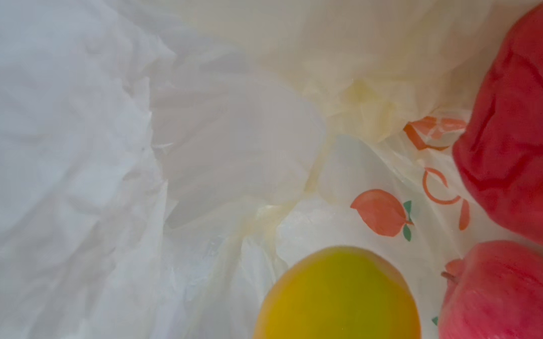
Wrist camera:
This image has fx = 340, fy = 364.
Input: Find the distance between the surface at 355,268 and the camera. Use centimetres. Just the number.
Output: 7.7
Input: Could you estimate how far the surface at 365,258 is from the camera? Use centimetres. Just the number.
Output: 7.9
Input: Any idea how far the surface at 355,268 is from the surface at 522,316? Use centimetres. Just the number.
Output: 8.6
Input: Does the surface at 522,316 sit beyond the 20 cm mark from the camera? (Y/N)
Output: N
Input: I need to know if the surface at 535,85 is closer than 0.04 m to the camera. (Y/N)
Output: N
